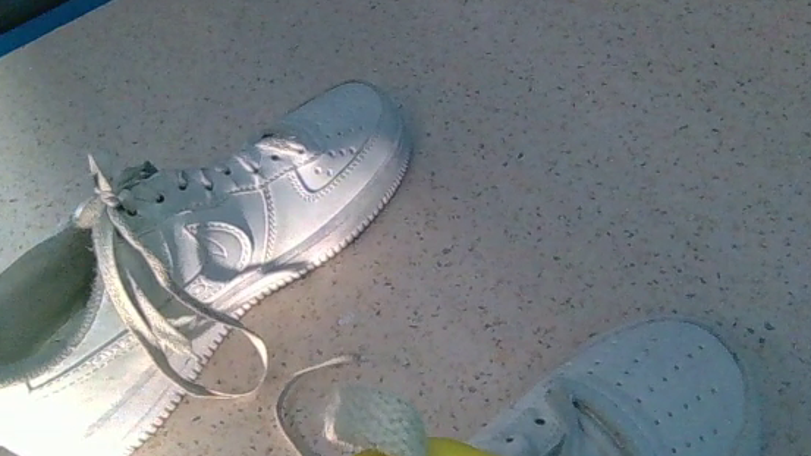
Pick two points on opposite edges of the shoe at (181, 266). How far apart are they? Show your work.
Actual span ≈ 26.5 cm
Endpoints: (6, 447), (360, 83)
Span in pixels = √((360 − 6)² + (447 − 83)²) = 508 px
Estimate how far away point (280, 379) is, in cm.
31.2
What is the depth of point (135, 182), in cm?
26.2
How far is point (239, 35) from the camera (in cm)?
49.4
